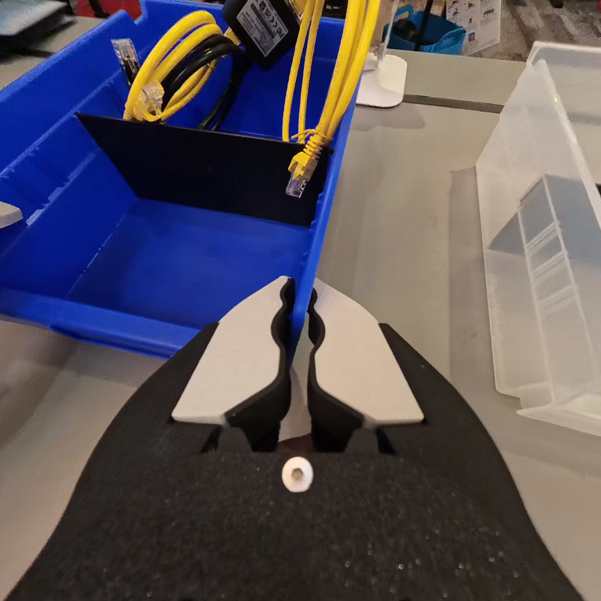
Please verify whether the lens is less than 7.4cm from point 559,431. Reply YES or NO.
NO
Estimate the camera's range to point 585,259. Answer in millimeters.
126
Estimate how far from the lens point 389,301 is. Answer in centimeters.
21.4
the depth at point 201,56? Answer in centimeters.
19.1
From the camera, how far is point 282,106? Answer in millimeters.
275
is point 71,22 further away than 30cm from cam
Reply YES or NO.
YES
